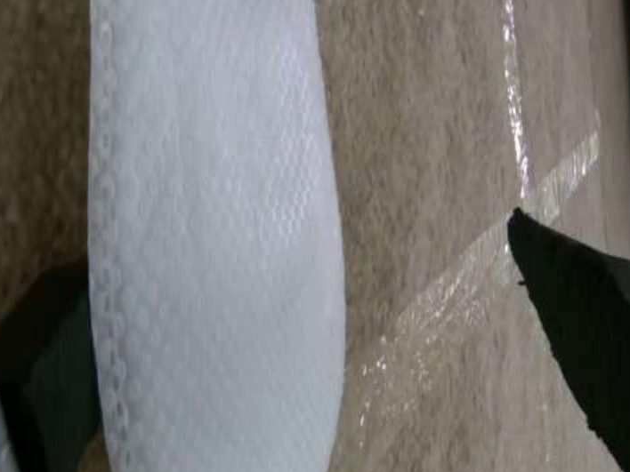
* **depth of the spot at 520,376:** 38.4 cm
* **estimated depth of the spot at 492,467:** 33.0 cm
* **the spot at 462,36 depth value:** 31.8 cm
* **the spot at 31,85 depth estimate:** 10.3 cm
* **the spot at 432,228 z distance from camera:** 26.8 cm
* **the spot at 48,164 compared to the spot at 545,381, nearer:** the spot at 48,164
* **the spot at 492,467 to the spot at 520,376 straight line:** 8.1 cm
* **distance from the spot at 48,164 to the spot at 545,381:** 47.6 cm
